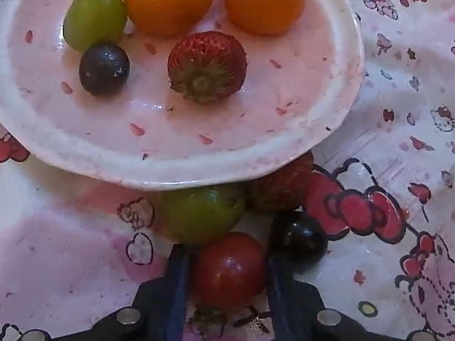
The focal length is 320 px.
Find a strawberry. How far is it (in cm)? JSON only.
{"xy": [205, 64], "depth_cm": 12.3}
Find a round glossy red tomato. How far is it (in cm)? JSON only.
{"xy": [229, 269], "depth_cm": 10.8}
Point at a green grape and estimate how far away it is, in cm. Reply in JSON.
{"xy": [96, 14], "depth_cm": 12.6}
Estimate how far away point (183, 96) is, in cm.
14.6
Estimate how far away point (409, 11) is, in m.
0.202
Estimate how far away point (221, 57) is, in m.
0.124
